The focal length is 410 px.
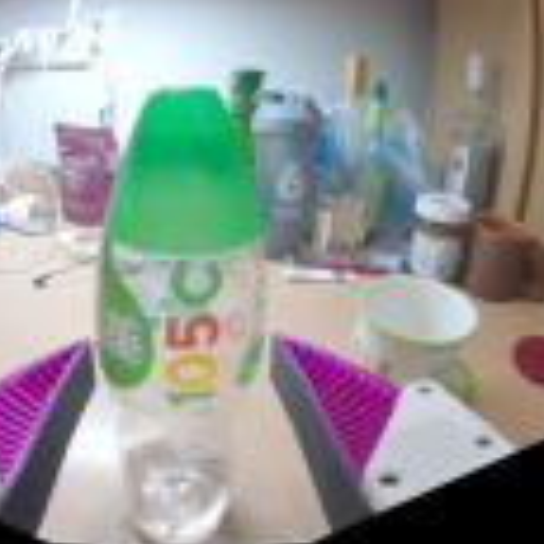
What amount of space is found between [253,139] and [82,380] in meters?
0.458

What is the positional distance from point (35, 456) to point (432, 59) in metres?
0.904

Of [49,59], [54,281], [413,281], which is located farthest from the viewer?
[49,59]

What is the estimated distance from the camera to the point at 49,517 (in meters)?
0.184

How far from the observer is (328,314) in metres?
0.449

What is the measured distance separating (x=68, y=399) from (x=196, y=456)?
0.201 feet

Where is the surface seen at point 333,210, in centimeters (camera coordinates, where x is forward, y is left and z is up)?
(53.7, -8.2, 7.7)

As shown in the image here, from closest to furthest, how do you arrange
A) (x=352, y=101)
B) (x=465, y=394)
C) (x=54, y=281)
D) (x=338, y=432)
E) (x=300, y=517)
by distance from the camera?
(x=338, y=432) < (x=300, y=517) < (x=465, y=394) < (x=54, y=281) < (x=352, y=101)

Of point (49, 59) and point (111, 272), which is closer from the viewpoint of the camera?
point (111, 272)

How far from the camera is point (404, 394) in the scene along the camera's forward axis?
0.112m

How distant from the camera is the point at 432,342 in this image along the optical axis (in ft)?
0.825

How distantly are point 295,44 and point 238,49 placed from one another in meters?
0.113

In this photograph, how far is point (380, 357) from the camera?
0.273 meters

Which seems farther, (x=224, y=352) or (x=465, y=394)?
(x=465, y=394)

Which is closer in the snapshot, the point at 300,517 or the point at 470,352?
the point at 300,517

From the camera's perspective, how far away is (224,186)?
12.1 cm

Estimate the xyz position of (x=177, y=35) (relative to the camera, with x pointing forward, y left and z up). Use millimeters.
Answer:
(650, 160, 427)

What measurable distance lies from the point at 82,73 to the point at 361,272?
0.590 m

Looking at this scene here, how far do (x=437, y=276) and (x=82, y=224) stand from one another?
0.516m

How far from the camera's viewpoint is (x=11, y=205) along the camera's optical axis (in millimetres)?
517

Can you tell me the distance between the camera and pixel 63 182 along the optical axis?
0.554 metres

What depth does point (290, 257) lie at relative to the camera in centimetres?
56.6

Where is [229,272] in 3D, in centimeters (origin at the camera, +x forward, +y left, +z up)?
(12.7, 1.3, 0.0)
